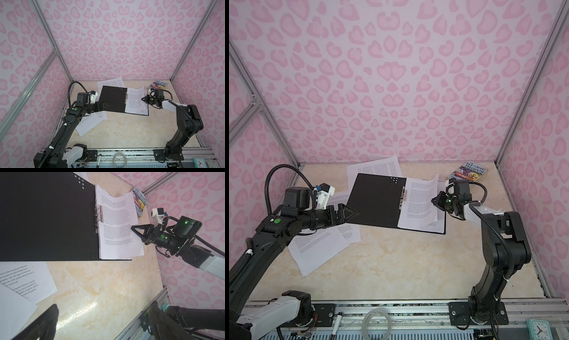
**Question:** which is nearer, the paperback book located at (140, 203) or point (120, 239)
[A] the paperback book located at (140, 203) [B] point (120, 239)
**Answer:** B

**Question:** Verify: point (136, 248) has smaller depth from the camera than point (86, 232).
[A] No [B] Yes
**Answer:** A

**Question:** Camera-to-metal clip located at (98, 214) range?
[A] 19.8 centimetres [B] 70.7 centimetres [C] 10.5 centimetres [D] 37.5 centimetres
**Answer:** D

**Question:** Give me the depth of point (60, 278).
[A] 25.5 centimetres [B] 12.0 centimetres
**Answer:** A

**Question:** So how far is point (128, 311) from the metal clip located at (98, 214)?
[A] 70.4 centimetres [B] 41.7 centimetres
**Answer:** B

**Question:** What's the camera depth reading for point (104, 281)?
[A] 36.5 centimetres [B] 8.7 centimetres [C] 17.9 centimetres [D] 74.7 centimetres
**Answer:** A

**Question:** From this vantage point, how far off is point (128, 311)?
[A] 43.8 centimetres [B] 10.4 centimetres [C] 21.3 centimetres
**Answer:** A

